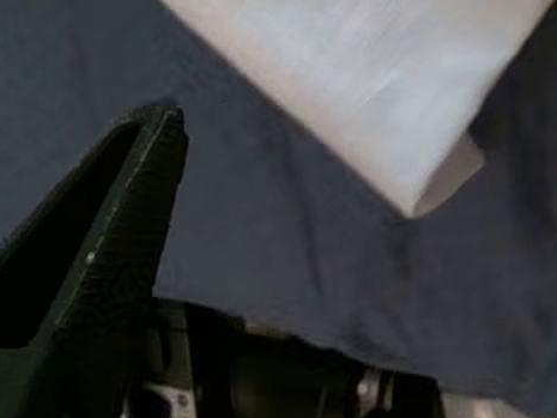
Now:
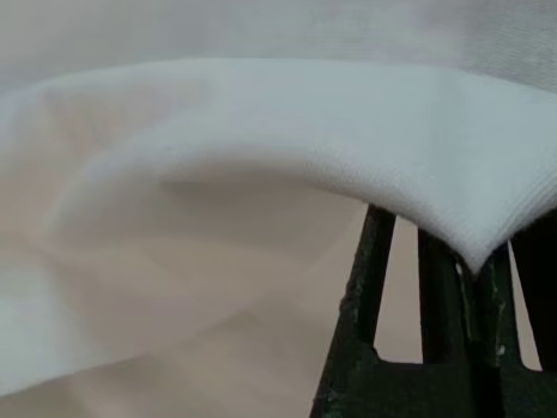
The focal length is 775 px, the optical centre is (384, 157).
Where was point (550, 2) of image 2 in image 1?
out of view
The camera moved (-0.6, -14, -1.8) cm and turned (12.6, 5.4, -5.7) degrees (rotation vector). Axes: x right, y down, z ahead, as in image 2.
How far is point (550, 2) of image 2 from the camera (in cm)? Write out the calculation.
Match in image 1: out of view, so can't triangulate
Estimated depth: about 15.0 cm
